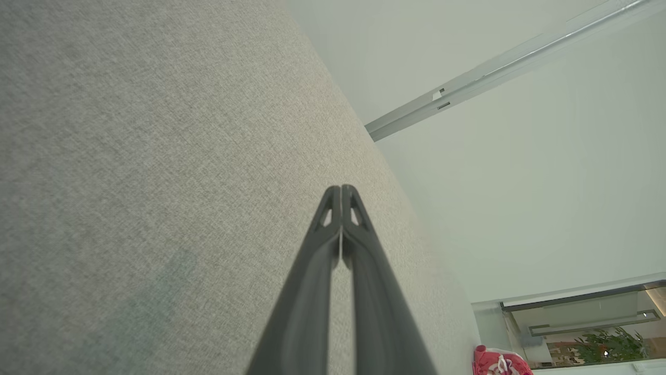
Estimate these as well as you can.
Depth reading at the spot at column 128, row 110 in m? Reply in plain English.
Roughly 0.135 m from the viewpoint.
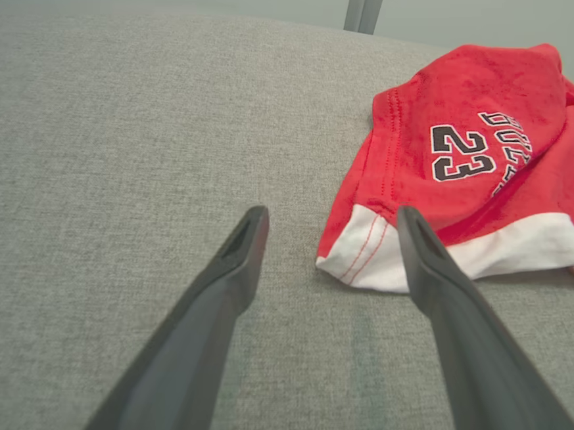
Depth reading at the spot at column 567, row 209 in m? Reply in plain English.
Roughly 0.163 m from the viewpoint.
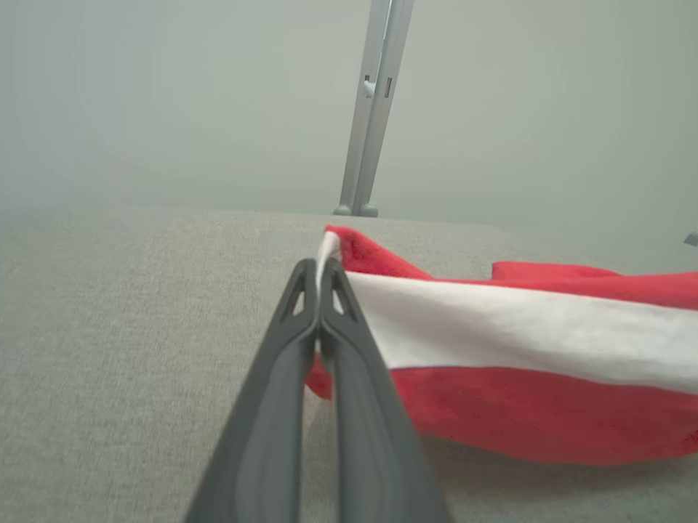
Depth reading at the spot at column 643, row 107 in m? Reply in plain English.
Roughly 0.777 m from the viewpoint.
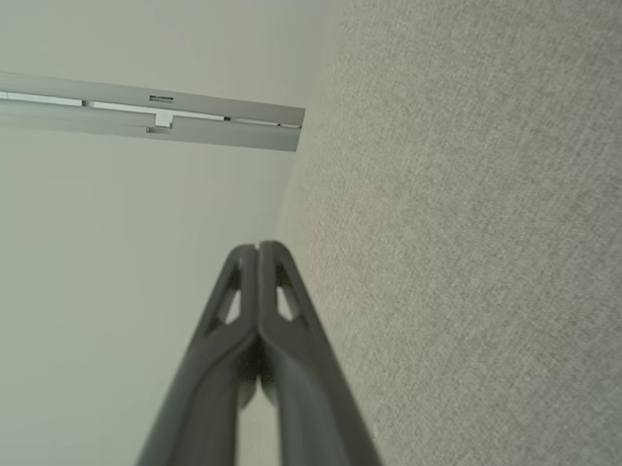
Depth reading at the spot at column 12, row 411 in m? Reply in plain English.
Roughly 0.925 m from the viewpoint.
